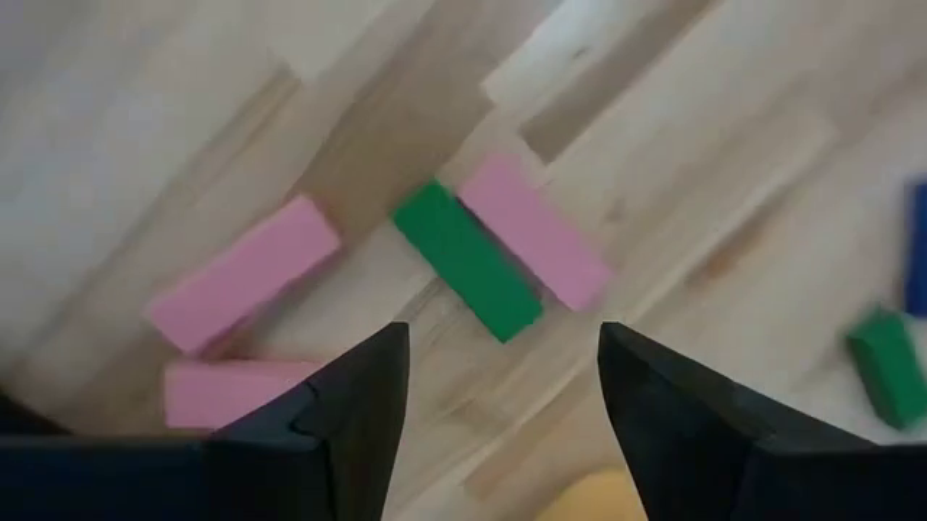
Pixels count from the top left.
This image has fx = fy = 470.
Q: Which way should the end effector shift to line up with the small green wooden block @ column 879, row 342, left or right? Answer in a sentence.
A: The small green wooden block @ column 879, row 342 lies to the gripper's right.
Q: I need the offset from my fingertips to the pink block @ column 519, row 217 along my own left/right, up/down and forward/back axes. Answer in a sentence.
A: From the current fingertip position, the pink block @ column 519, row 217 is reached by moving 0.5 in right, 0.1 in up and 4.2 in forward.
Q: Along the direction of approach, how far does the small green wooden block @ column 879, row 342 lie ahead of the tips? Answer in a sentence.
A: The approach depth from the fingertips to the small green wooden block @ column 879, row 342 is about 5.1 in.
